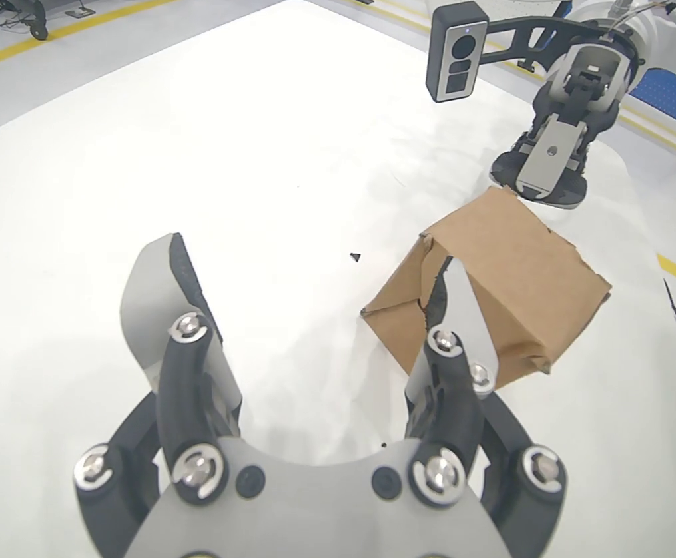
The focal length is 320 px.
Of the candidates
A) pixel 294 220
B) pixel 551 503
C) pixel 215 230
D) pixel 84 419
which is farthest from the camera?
pixel 294 220

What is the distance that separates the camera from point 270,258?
0.700 feet

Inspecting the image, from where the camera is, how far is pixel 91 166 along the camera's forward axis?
213mm

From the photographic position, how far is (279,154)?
273 millimetres

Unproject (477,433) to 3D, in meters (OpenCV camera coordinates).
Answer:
(0.031, 0.034, 0.073)

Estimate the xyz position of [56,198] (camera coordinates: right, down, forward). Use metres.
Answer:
(-0.186, -0.052, 0.192)

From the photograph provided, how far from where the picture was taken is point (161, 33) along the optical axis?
149.1 centimetres

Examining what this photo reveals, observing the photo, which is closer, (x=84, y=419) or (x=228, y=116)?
(x=84, y=419)

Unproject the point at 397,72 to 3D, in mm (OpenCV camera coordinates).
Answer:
(83, -287, 425)

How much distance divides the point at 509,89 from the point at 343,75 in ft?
7.900

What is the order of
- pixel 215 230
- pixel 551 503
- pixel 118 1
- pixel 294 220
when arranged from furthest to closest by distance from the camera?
pixel 118 1, pixel 294 220, pixel 215 230, pixel 551 503

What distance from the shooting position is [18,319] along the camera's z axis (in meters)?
0.149

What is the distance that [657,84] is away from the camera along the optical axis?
7.168ft

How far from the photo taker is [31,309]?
6.05 inches

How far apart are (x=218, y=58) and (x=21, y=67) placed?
1.575 meters

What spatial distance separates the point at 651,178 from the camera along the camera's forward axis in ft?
6.168

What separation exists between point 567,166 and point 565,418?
0.543ft

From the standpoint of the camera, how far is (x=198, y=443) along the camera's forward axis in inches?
2.40

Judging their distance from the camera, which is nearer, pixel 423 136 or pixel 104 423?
pixel 104 423

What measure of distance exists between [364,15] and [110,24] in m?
1.768

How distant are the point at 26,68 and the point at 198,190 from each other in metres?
1.716

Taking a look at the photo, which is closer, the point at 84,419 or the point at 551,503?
the point at 551,503

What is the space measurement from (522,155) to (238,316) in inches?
8.54
